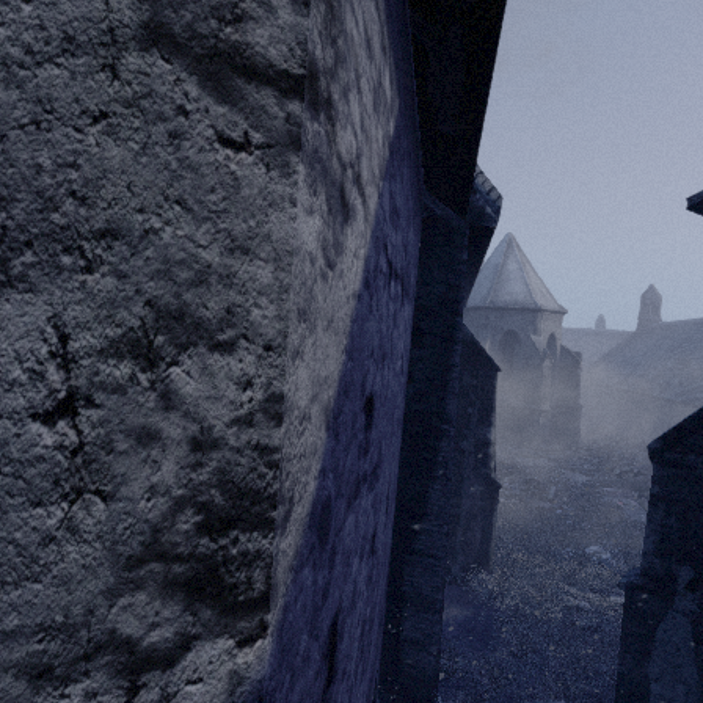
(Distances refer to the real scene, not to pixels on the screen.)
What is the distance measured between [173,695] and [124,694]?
0.34ft

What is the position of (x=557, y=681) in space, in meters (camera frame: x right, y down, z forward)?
(2.97, 4.74, 7.23)

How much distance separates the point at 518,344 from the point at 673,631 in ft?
71.8

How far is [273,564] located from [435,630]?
272 inches

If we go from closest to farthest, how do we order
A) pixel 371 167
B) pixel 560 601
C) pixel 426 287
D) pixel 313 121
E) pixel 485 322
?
pixel 313 121
pixel 371 167
pixel 426 287
pixel 560 601
pixel 485 322

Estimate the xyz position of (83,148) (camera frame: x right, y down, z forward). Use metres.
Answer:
(-0.46, -0.35, 0.88)

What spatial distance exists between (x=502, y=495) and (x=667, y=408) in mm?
20928

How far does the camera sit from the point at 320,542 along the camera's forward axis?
66.4 inches

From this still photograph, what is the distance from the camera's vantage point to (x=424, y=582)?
7.08 m

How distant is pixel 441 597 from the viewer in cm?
704

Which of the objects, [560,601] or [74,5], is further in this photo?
[560,601]

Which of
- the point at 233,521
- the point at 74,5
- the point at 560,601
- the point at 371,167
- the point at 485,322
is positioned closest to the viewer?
the point at 74,5

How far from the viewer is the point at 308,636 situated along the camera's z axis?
1.60 meters

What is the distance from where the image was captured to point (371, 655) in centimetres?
386

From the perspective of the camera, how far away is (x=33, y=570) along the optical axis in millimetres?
874

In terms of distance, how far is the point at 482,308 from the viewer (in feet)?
89.4

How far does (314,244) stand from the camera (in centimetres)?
133

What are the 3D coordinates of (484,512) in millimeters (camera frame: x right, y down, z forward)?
(2892, 3485, 10906)

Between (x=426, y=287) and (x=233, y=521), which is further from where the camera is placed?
(x=426, y=287)

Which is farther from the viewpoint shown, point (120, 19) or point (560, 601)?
point (560, 601)

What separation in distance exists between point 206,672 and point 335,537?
890 millimetres

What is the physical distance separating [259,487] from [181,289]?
466 mm

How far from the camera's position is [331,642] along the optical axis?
2.03 metres
